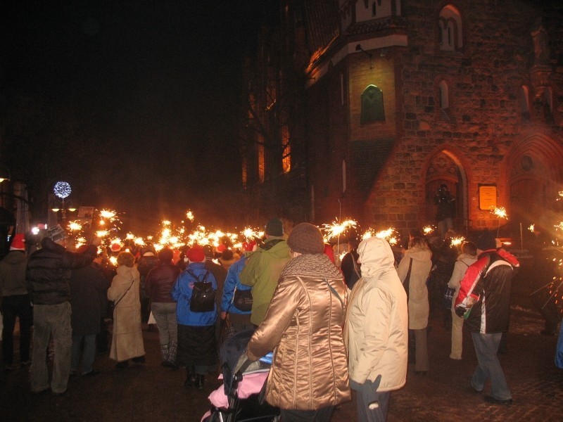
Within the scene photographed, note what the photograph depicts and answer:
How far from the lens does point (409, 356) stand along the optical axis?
329 inches

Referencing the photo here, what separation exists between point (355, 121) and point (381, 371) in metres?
17.9

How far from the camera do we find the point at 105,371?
8477mm

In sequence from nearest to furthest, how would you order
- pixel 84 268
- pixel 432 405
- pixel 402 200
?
pixel 432 405 < pixel 84 268 < pixel 402 200

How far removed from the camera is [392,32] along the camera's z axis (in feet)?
67.6

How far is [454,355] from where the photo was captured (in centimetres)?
862

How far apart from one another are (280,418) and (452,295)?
5.67 metres

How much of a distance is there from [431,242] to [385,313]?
1063 centimetres

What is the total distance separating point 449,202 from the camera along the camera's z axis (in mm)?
21172

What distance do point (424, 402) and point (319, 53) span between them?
22.5 m

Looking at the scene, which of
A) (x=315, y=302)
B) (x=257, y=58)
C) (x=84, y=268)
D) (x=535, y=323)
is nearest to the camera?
(x=315, y=302)

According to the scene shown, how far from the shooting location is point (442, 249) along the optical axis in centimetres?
1158

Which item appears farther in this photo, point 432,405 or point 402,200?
point 402,200

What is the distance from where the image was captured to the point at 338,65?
22.9 metres

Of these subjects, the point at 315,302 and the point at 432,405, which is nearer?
the point at 315,302

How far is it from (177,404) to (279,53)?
97.9ft

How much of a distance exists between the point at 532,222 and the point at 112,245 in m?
16.6

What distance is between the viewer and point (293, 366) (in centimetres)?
370

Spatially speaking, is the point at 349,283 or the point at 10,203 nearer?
the point at 349,283

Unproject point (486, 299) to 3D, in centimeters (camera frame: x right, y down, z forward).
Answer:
(249, 107, 640)

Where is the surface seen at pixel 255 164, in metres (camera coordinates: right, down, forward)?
(-2.17, -3.78, 43.31)

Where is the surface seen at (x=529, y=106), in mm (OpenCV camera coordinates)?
(10404, -4383, 22141)

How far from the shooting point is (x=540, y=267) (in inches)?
464
